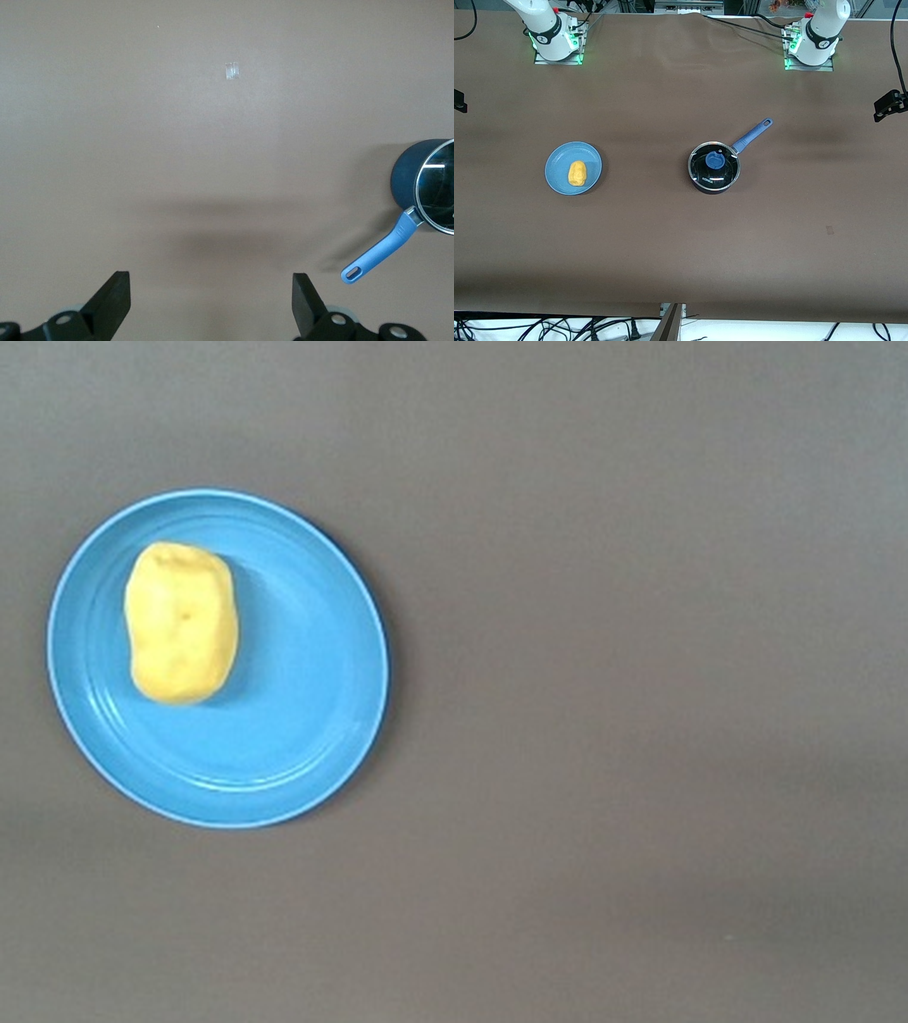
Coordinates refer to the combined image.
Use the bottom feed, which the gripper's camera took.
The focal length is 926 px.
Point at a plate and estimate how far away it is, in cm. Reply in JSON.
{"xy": [284, 700], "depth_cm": 55.9}
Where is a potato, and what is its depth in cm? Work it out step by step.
Position in the image: (181, 621)
Opposite edges: (173, 543), (191, 702)
Apparent size = √((191 − 173)² + (702 − 543)²) = 160 px
Physical size ≈ 8.6 cm
Distance = focal length × physical size / apparent size = 926 × 8.6 / 160 = 49.8 cm
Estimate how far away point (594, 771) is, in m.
0.573
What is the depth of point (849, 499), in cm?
52.7
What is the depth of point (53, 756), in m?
0.574
